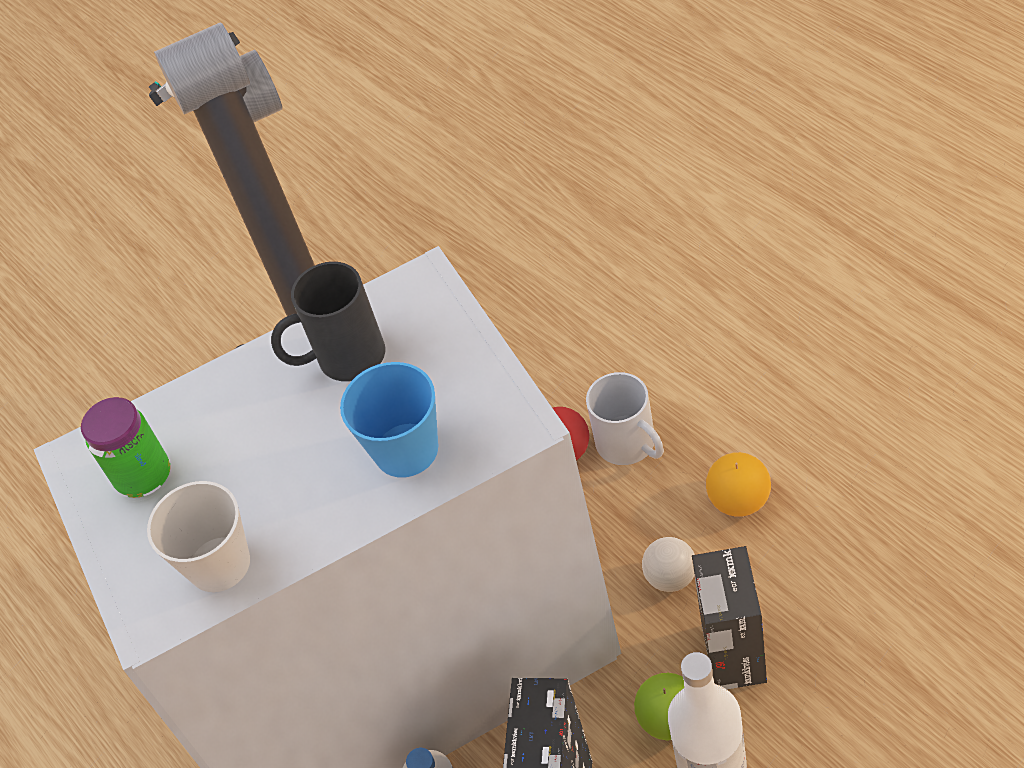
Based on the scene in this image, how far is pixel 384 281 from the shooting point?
171.6 centimetres

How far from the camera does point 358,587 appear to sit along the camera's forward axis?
156.3cm

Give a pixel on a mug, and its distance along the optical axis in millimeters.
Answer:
(619, 405), 2114 millimeters

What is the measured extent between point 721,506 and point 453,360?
502mm

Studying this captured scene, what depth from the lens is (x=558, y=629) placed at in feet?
5.933

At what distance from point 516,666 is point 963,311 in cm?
80.3

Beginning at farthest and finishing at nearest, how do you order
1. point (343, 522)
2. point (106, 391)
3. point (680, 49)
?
point (680, 49), point (106, 391), point (343, 522)

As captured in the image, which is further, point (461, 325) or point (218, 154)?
point (218, 154)

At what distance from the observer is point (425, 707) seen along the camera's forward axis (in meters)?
1.787

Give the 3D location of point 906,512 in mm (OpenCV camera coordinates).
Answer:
(489, 159, 1981)

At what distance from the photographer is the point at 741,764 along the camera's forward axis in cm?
171.7

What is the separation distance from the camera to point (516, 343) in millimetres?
2241

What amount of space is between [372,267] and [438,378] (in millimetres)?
776

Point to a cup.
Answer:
(391, 413)

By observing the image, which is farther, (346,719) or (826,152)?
(826,152)

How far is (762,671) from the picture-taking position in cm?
185.1

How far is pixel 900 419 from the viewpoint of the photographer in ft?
6.769

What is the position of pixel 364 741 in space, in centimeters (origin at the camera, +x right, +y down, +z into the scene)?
(-16.4, 39.7, 177.5)

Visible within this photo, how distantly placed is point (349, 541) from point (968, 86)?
52.97 inches
